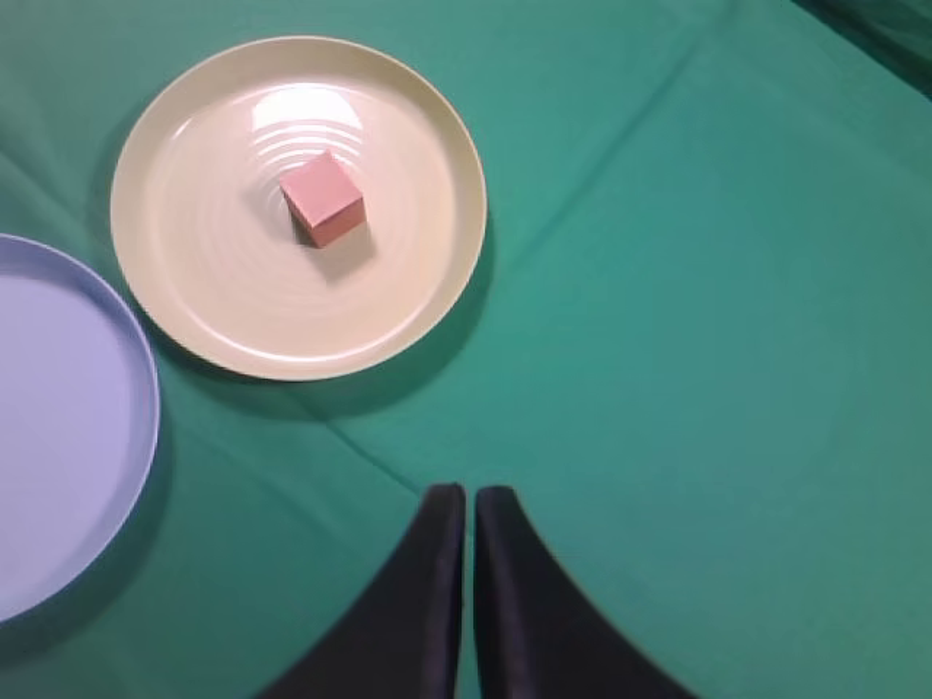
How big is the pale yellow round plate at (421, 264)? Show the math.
Real size ≈ 18.9 cm
Edge pixels: (111, 208), (487, 208)
Apparent size = 487 - 111 = 376 px
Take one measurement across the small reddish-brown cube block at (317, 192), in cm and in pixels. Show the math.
Real size ≈ 4.1 cm
Edge pixels: (301, 163), (341, 236)
Apparent size = √((341 - 301)² + (236 - 163)²) = 83 px
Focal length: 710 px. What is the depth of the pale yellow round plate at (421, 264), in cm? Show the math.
Depth = focal length · real size / apparent size = 710 · 18.9 / 376 = 35.7 cm
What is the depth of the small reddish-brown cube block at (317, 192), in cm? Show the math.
Depth = focal length · real size / apparent size = 710 · 4.1 / 83 = 35.1 cm
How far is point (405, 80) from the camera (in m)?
0.390
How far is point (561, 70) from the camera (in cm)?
42.4
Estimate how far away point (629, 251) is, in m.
0.399
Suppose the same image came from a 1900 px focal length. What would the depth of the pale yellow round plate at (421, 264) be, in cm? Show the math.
Depth = focal length · real size / apparent size = 1900 · 18.9 / 376 = 95.5 cm
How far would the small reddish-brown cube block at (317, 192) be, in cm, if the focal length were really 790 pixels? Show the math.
Depth = focal length · real size / apparent size = 790 · 4.1 / 83 = 39.0 cm
